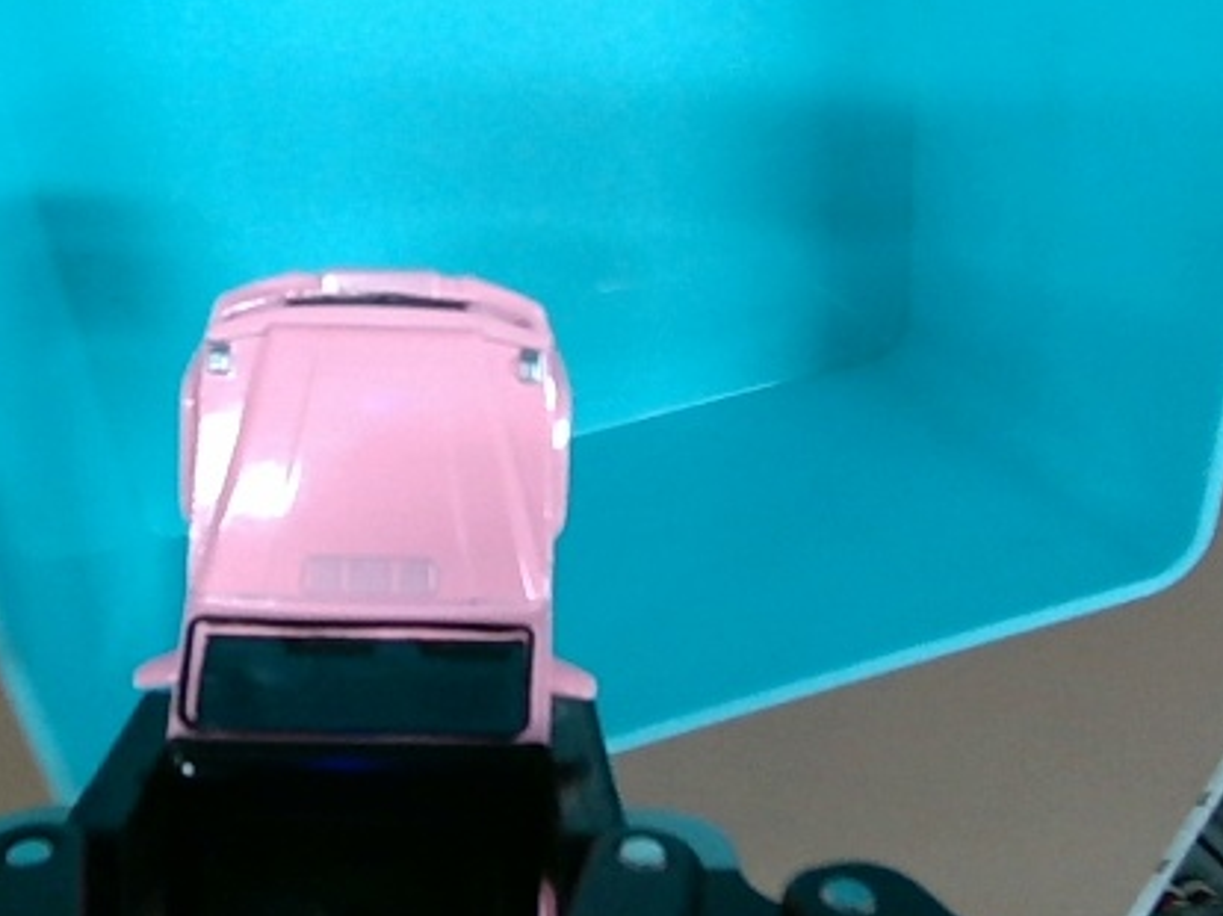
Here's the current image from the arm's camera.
Question: If you push the pink jeep toy toward the centre of the photo, on which side of it are you, left or right?
Answer: left

Question: To slide the pink jeep toy to the horizontal centre of the photo, which way should it move, left or right?
Answer: right

Question: Would the part of the turquoise bin located at (816, 4) survive a crop that discards the right half of the image?
Answer: no

